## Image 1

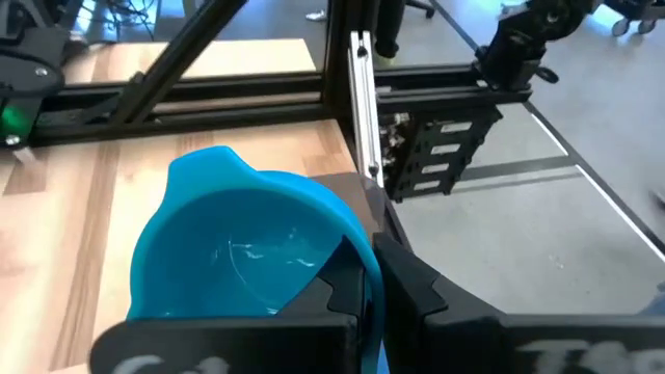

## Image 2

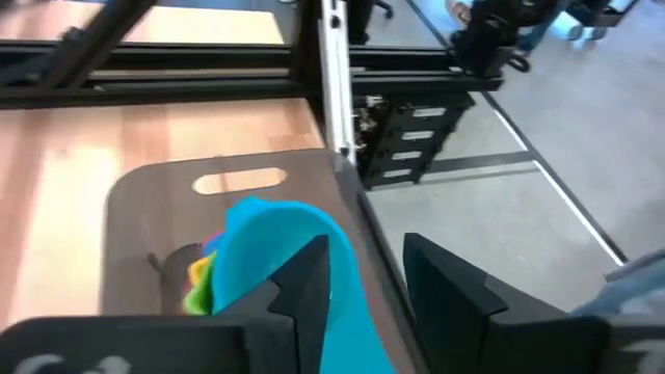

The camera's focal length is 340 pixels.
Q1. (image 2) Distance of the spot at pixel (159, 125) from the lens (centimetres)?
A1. 31 centimeters from the camera.

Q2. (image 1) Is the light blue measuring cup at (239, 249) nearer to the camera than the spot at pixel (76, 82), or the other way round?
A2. The light blue measuring cup at (239, 249) is nearer.

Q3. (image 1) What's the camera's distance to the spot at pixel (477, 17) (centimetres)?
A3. Its depth is about 266 centimeters.

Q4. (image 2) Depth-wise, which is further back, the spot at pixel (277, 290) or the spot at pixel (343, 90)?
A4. The spot at pixel (343, 90), I'd say.

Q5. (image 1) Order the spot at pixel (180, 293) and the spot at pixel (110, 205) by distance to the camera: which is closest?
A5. Looks like the spot at pixel (180, 293).

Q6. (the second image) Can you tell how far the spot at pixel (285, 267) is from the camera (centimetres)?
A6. Depth: 8 centimeters.

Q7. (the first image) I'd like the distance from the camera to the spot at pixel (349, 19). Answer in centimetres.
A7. Depth: 32 centimeters.

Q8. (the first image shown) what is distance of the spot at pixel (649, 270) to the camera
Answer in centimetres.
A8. Approximately 130 centimeters.

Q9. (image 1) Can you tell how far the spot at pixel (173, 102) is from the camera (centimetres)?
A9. Looks like 37 centimeters.

